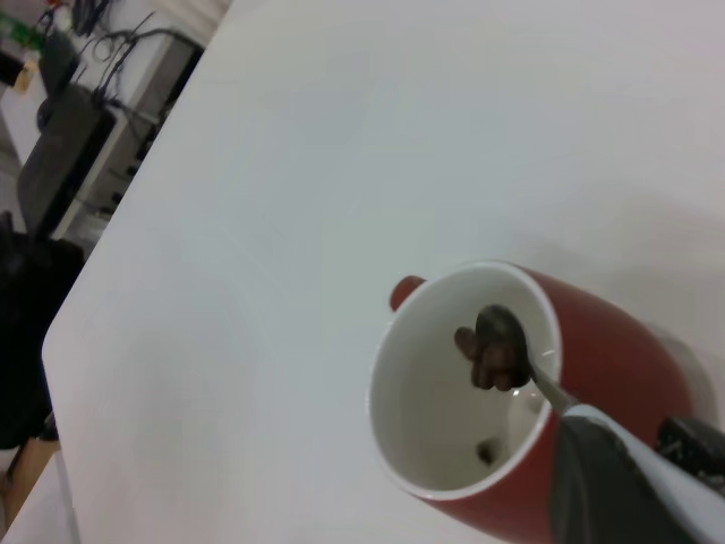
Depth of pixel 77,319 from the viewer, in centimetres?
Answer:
roughly 75.7 centimetres
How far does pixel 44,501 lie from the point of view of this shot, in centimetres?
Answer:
roughly 158.3 centimetres
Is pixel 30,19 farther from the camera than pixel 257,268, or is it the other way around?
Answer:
pixel 30,19
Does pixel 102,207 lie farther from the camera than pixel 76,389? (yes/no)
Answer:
yes
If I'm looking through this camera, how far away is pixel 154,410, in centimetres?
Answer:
roughly 54.6 centimetres
